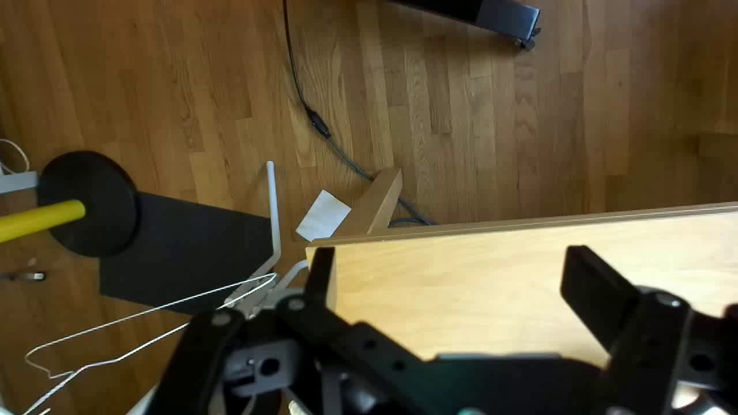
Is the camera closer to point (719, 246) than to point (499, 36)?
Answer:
Yep
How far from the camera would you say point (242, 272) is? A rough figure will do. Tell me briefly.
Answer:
From the lens, point (242, 272) is about 138 centimeters away.
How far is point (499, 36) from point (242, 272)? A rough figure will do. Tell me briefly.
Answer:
Measured point to point, point (499, 36) and point (242, 272) are 104 centimeters apart.
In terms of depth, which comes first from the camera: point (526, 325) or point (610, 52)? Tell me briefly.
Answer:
Comparing point (526, 325) with point (610, 52), the nearer to the camera is point (526, 325).
